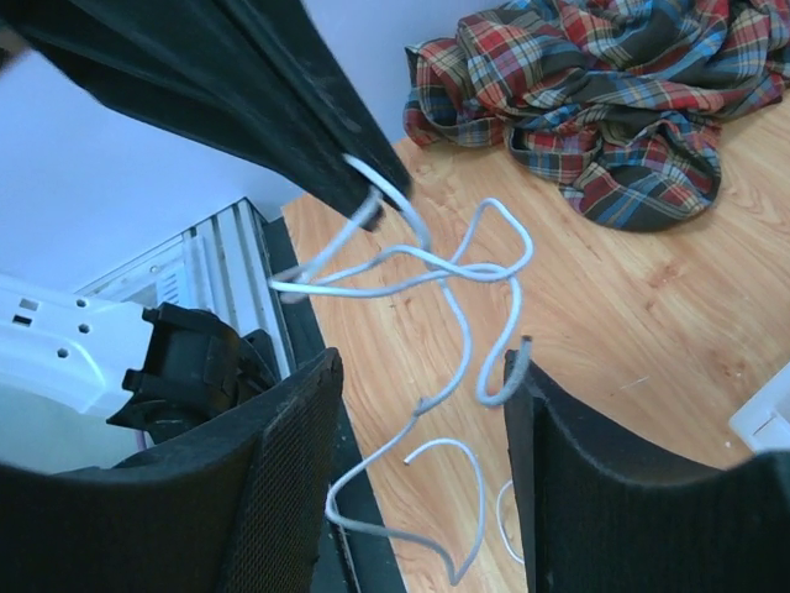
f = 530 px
Along the approach axis, how far is the plaid cloth at (x=605, y=83) ahead of the jaws?
about 35.5 cm
Determine if the plaid cloth at (x=605, y=83) is positioned left of the end effector. (Y/N)
N
